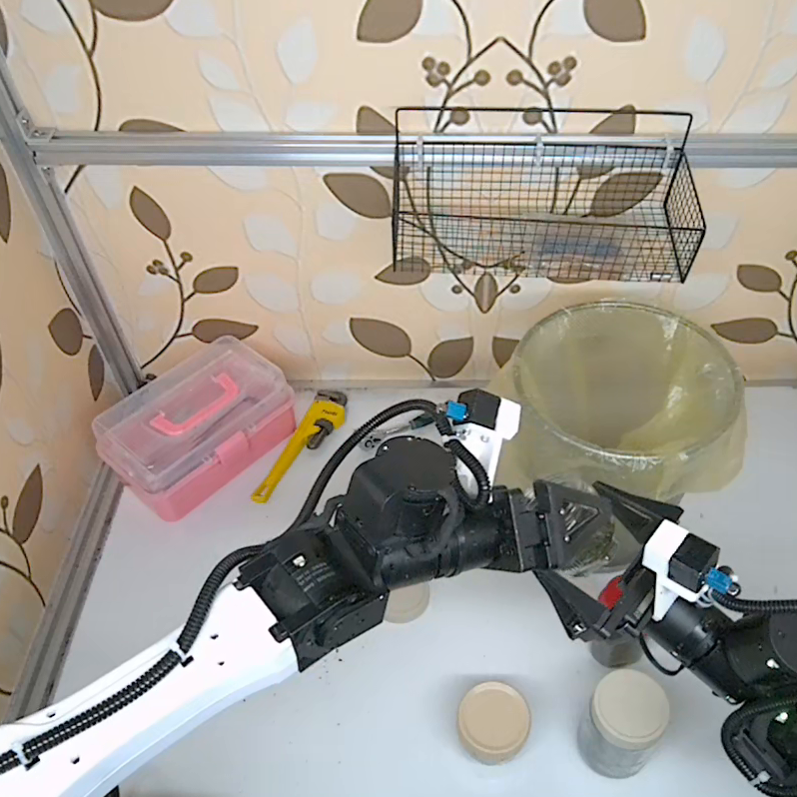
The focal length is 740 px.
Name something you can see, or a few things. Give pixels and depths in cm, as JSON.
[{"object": "beige lid short jar", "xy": [494, 723], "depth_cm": 81.1}, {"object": "beige lid tall jar", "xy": [628, 709], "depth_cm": 76.0}, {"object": "pink plastic toolbox", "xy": [179, 439], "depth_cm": 101.4}]
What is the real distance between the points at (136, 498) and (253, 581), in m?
0.662
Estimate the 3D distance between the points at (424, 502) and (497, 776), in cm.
48.4
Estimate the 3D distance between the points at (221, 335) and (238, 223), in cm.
18.0
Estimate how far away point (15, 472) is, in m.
0.956
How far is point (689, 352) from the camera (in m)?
0.902
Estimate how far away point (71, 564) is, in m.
1.080
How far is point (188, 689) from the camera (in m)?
0.446
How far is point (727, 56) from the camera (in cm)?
85.9
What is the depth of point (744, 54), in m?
0.860
